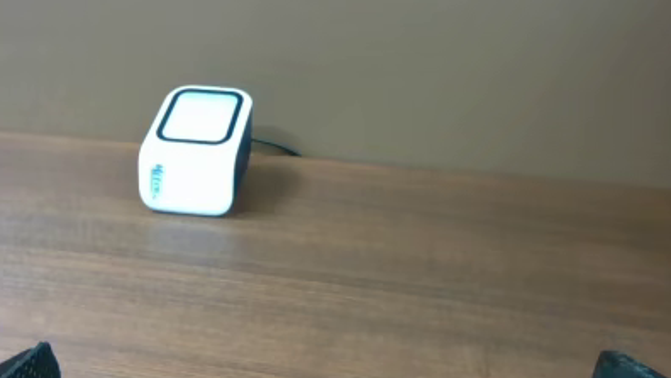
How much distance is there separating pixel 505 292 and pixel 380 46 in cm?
28.7

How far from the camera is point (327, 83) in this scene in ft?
1.977

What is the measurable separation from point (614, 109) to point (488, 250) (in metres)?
0.233

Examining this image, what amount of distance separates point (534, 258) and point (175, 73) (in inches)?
16.66

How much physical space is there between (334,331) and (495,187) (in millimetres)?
294

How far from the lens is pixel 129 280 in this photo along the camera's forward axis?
0.417 m

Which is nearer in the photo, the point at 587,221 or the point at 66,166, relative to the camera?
the point at 587,221

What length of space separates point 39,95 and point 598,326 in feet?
2.072

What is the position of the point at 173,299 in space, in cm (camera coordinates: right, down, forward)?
(-11.8, 8.0, 40.1)

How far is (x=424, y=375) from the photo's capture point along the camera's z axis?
349 millimetres

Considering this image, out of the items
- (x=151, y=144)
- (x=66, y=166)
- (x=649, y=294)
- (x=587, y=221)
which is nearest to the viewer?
(x=649, y=294)

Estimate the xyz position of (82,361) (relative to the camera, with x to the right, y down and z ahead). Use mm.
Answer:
(-159, 108, 342)

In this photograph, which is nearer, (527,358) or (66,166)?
(527,358)

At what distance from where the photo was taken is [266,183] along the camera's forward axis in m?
0.577

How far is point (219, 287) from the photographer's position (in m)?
0.417

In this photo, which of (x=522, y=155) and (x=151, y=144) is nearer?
(x=151, y=144)

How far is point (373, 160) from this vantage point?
25.10 inches

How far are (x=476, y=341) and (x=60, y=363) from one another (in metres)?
0.271

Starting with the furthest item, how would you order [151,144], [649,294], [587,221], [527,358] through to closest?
[587,221], [151,144], [649,294], [527,358]

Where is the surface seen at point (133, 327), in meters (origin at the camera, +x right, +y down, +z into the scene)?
(-0.137, 0.094, 0.371)

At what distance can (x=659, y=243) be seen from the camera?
50.9 centimetres

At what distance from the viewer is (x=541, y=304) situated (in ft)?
1.376

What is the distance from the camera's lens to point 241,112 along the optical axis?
1.762ft
